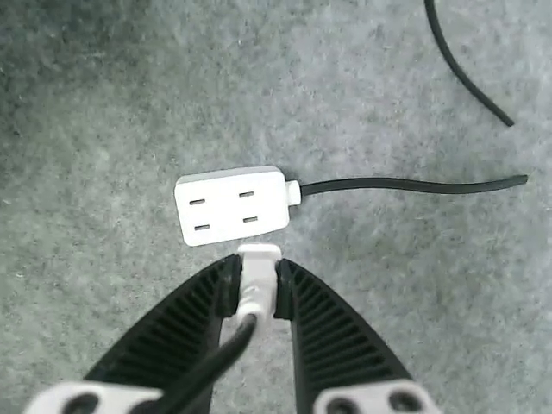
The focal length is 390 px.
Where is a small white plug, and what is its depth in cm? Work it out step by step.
Location: (260, 258)
Endpoints: (240, 285), (276, 286)
Apparent span = sqrt((276 - 240)**2 + (286 - 285)**2) = 36 px
Actual span ~ 1.1 cm
Depth = focal length * actual span / apparent span = 390 * 1.1 / 36 = 11.9 cm
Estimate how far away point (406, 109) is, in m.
0.193
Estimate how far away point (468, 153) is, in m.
0.204
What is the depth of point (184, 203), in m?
0.170
